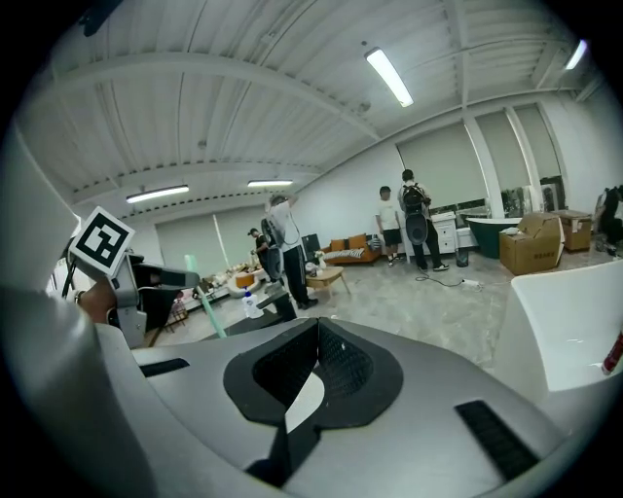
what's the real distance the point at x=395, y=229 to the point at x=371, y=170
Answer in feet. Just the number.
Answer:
5.1
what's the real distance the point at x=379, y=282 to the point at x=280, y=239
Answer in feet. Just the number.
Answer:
5.6
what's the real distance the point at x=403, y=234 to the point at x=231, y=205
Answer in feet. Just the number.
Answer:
15.5
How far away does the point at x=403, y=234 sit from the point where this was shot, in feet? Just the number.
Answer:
8.8
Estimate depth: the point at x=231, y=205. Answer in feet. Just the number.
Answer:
13.3
